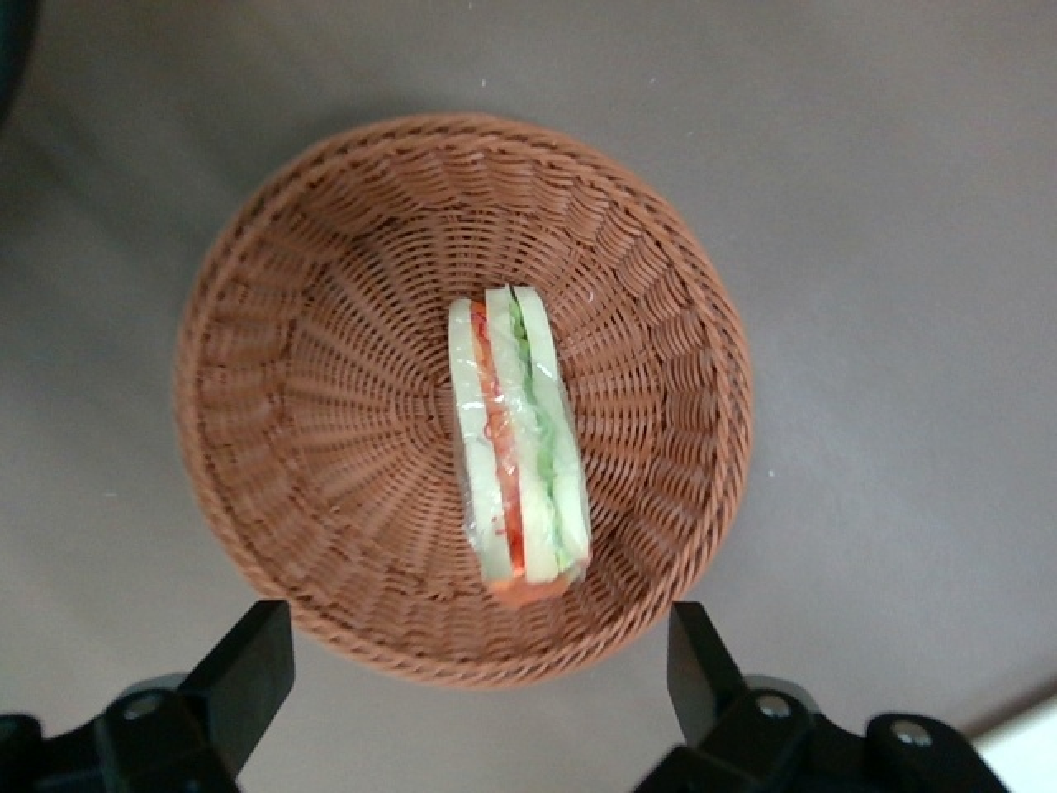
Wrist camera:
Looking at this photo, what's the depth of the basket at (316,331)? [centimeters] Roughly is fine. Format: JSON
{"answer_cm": 36}
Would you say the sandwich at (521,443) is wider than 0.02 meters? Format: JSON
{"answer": true}
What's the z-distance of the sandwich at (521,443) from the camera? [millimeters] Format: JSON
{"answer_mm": 274}
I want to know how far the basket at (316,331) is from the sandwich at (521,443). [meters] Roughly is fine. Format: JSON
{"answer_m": 0.15}
